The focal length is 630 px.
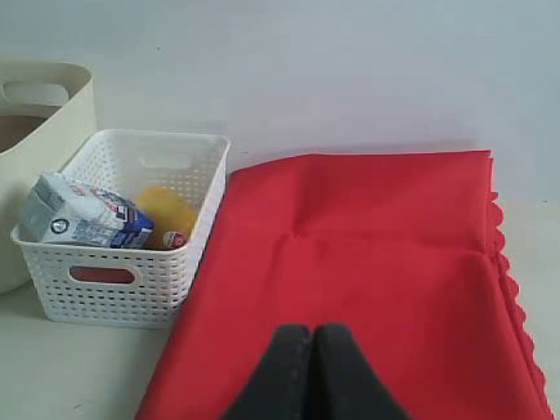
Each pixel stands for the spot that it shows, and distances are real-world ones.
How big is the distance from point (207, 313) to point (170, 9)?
0.330 m

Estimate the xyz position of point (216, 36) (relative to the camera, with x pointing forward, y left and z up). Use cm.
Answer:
(67.8, 6.7, 18.5)

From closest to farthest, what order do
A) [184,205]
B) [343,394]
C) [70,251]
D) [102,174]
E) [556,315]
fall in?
[343,394] → [70,251] → [556,315] → [184,205] → [102,174]

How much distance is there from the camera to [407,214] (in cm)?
65.9

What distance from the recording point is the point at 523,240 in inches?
26.72

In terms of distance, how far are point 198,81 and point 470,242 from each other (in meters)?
0.342

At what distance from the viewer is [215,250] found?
0.602 metres

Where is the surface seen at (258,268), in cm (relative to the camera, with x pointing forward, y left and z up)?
(59.4, 2.0, -5.5)

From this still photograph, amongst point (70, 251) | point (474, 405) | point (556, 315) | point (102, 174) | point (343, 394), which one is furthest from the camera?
point (102, 174)

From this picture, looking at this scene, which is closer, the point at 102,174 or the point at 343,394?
the point at 343,394

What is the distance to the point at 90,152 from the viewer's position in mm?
669

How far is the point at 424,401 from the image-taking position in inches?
18.76

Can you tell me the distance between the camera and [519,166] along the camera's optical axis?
72.3 centimetres

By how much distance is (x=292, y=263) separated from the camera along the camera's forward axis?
1.997 feet

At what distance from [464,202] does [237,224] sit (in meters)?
0.237

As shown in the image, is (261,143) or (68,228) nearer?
(68,228)

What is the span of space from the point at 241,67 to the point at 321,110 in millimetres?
100

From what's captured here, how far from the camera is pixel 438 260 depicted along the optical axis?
62.4 centimetres

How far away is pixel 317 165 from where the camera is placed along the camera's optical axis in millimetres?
704

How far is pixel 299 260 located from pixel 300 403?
527 millimetres

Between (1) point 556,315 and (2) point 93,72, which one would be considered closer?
(1) point 556,315

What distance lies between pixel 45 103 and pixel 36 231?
277 millimetres

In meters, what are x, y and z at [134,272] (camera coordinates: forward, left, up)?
(0.524, 0.118, -0.051)
